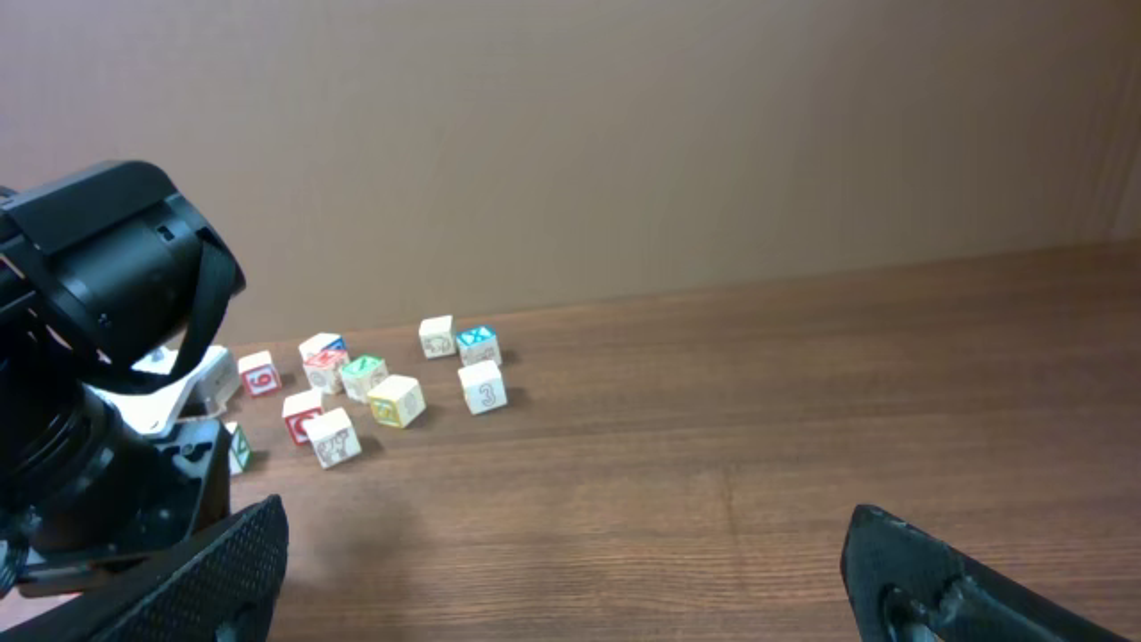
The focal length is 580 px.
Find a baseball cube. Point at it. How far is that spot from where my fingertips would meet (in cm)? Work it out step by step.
Where the fingertips would meet: pixel (563, 532), depth ≈ 9.5 cm
Baseball cube: pixel (398, 395), depth ≈ 46.2 cm
Ahead = object depth - fingertip depth = 46.2 - 9.5 = 36.7 cm
Right of the fingertips ≈ -13.3 cm
Down from the fingertips ≈ 2.5 cm
Total distance = sqrt(ahead^2 + right^2 + down^2) = sqrt(36.7^2 + (-13.3)^2 + 2.5^2) = 39.1 cm
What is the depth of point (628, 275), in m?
0.63
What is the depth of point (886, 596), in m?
0.08
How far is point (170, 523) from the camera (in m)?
0.25
